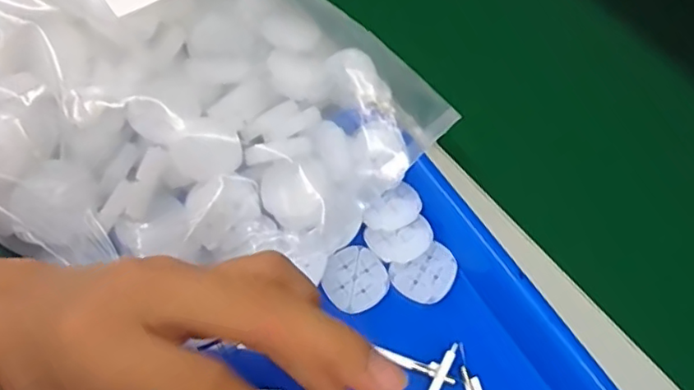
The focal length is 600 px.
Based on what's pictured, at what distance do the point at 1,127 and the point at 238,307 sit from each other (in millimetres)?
173

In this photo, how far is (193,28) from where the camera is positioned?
0.345m

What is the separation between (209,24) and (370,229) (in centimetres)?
15.3

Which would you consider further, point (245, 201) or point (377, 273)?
point (377, 273)

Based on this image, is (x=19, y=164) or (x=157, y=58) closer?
(x=19, y=164)

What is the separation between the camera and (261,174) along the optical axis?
1.091 ft

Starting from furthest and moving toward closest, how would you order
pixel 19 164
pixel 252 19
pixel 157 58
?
1. pixel 252 19
2. pixel 157 58
3. pixel 19 164

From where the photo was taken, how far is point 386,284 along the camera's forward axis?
0.337 meters

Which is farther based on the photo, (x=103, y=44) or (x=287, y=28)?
(x=287, y=28)

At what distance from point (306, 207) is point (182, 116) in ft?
0.276

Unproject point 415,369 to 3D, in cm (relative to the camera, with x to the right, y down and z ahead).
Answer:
(3.6, 9.2, 31.7)

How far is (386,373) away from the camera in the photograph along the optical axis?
0.613ft

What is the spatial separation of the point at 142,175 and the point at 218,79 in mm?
67

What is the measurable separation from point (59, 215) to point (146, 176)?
0.151 ft

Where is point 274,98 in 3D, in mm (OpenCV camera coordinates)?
(-40, -53, 331)

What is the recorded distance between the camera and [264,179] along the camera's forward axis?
0.330m

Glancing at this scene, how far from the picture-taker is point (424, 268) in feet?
1.115

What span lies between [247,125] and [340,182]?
0.196ft

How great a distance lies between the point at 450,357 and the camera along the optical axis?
0.316 metres

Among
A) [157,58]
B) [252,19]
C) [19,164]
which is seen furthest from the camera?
[252,19]

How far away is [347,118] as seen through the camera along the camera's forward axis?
0.356 m

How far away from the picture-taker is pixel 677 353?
0.663 m

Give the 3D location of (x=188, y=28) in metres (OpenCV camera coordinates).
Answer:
(-0.091, -0.096, 0.345)
